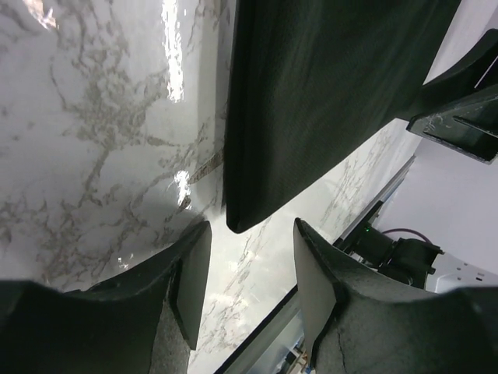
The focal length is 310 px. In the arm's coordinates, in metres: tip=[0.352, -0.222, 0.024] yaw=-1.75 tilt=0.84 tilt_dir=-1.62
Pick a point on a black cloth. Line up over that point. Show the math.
Black cloth: pixel (325, 70)
Spot straight below the gripper: (241, 220)
Gap right in the image ≈ 0.059 m
Gap up in the image ≈ 0.057 m
Image right, in the arm's axes = (cos(yaw), sin(yaw)) = (cos(-1.75), sin(-1.75)) = (-0.178, -0.984)
Image up, in the arm's axes = (-sin(yaw), cos(yaw)) = (0.984, -0.178)
Move = gap right × image right + gap up × image up = 0.059 × (-0.178, -0.984) + 0.057 × (0.984, -0.178) = (0.046, -0.068) m
New position = tip + move = (0.352, -0.222) + (0.046, -0.068) = (0.398, -0.290) m
Length of the move = √(0.046² + (-0.068)²) = 0.082 m
Already lined up (within 0.02 m)? 0.082 ≥ 0.02, so no
